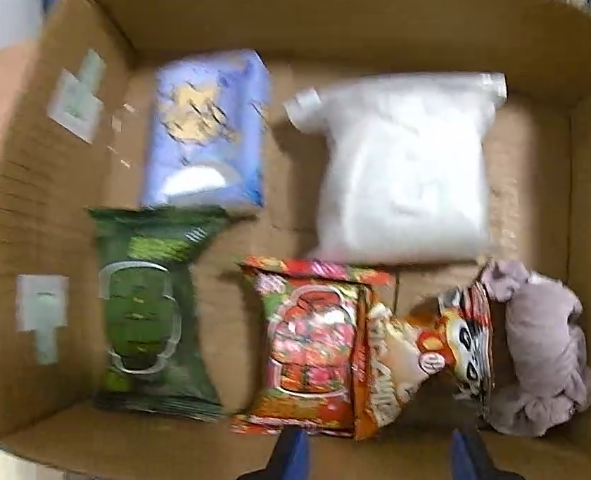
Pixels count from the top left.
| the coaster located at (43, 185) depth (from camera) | Not found |
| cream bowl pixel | Not in this picture |
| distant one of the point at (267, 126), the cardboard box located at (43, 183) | The point at (267, 126) |
